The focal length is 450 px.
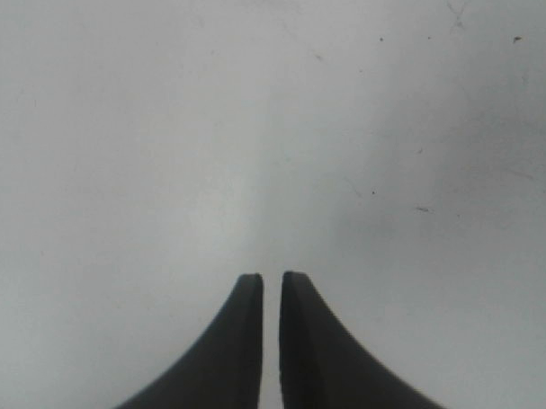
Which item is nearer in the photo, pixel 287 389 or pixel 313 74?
pixel 287 389

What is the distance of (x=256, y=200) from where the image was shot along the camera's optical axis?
21.2 centimetres

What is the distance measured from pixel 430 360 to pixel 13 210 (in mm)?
216

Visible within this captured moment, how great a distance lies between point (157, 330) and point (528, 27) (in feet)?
0.711

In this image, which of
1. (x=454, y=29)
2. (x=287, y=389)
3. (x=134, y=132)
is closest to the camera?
(x=287, y=389)

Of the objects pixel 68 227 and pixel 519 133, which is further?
pixel 68 227

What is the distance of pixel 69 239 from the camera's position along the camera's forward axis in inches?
8.96

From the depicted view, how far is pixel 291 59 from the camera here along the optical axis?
0.661ft

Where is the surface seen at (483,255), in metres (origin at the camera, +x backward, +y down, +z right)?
(-0.201, 0.022, 0.093)

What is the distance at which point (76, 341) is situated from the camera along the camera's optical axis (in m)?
0.235

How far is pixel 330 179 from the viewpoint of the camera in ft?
0.675

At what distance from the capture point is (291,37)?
20.0cm

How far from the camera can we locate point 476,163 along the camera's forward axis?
19.6 centimetres

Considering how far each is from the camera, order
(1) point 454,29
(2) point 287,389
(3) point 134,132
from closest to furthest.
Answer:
1. (2) point 287,389
2. (1) point 454,29
3. (3) point 134,132

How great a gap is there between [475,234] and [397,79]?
0.250ft

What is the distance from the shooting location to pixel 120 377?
234mm

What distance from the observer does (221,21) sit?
0.204m

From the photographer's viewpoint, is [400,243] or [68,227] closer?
[400,243]

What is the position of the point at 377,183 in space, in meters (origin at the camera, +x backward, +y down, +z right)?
(-0.203, -0.009, 0.047)

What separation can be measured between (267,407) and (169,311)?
0.221ft

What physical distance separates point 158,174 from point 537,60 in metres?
0.174

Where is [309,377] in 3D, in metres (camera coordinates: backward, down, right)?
(-0.073, 0.028, 0.006)

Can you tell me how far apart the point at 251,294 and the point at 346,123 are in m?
0.120
